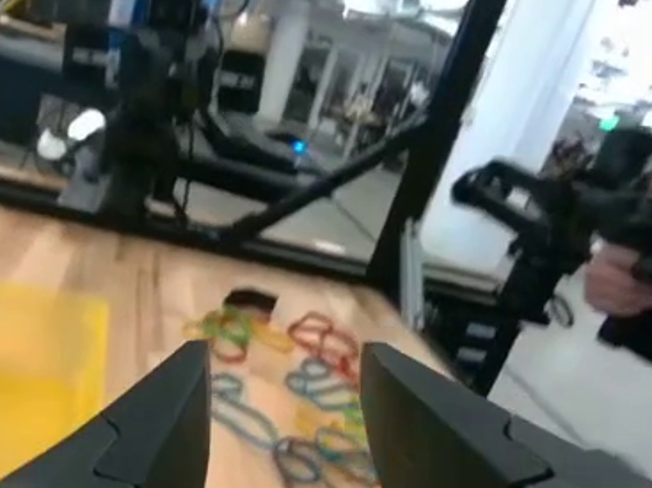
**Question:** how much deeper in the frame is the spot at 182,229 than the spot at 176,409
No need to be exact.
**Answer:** About 46 cm.

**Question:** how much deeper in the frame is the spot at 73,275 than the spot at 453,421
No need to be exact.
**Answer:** About 33 cm.

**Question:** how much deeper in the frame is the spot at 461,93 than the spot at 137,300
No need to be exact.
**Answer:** About 25 cm.

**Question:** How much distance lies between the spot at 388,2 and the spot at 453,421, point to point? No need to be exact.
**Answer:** About 387 cm.

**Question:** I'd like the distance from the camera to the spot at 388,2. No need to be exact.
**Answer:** About 364 cm.

